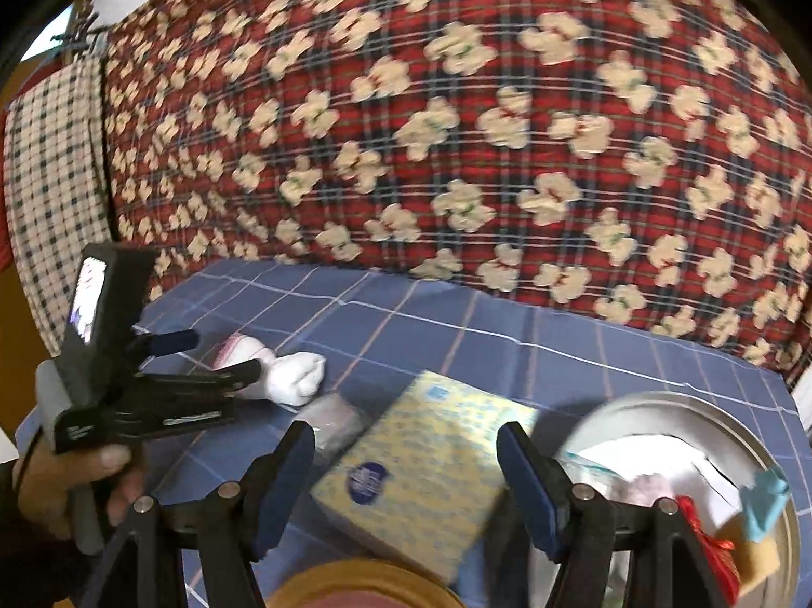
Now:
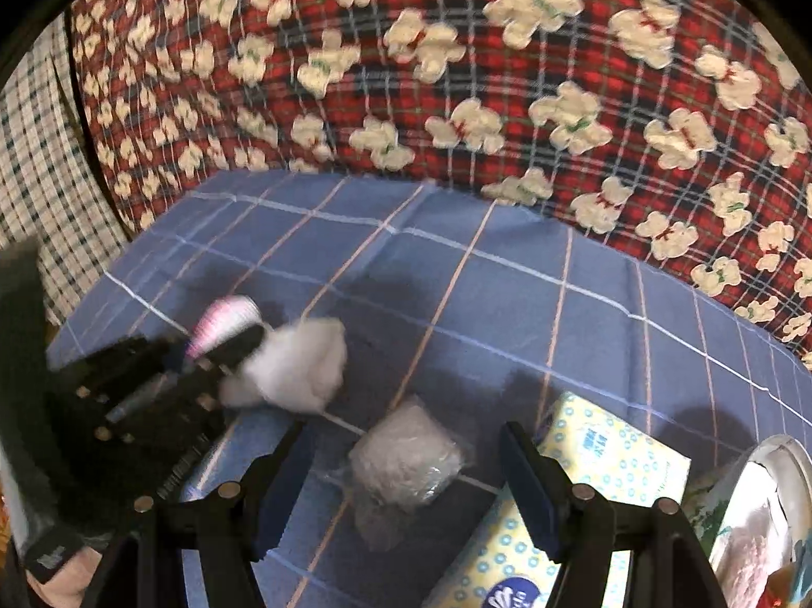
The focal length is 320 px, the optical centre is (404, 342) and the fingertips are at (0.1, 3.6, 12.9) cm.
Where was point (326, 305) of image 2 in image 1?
[291, 346]
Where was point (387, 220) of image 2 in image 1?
[339, 296]
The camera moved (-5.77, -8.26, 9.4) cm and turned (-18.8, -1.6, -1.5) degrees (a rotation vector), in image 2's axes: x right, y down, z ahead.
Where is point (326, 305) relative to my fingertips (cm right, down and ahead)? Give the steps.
Same point in image 1: (291, 346)
Lens distortion: small
Corrected for the turn = (291, 346) rotated by (18.8, 1.6, 1.5) degrees = (297, 235)
Shift in y = 235 - 305 = -70 px
Pixels from centre = 235 - 342 = -107 px
Depth = (focal length · move down - pixels from centre · move ahead) / shift = (320 · (-8.26) - (-107) · 9.4) / (-70) = (-2643.2 - (-1005.8)) / (-70) = -1637.4 / (-70) = 23.4 cm
Right of the camera ≈ -5.8 cm
Down from the camera ≈ -2.8 cm
From the fingertips = (right, down, depth) - fingertips = (-5.8, -2.8, 23.4) - (0.1, 3.6, 12.9) = (-5.9, -6.4, 10.5) cm
Is that point where the fingertips would close? no
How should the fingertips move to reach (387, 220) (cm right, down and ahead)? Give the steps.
Same point in image 1: (339, 296)
Lens distortion: small
Corrected for the turn = (339, 296) rotated by (18.8, 1.6, 1.5) degrees = (344, 178)
Shift in x = 344 - 387 = -43 px
Pixels from centre = 344 - 404 = -60 px
Depth = (focal length · move right - pixels from centre · move ahead) / shift = (320 · (-5.77) - (-60) · 9.4) / (-43) = (-1846.4 - (-564)) / (-43) = -1282.4 / (-43) = 29.8 cm
Right of the camera ≈ -1.7 cm
Down from the camera ≈ -11.9 cm
From the fingertips = (right, down, depth) - fingertips = (-1.7, -11.9, 29.8) - (0.1, 3.6, 12.9) = (-1.8, -15.5, 16.9) cm
Is that point where the fingertips would close? no
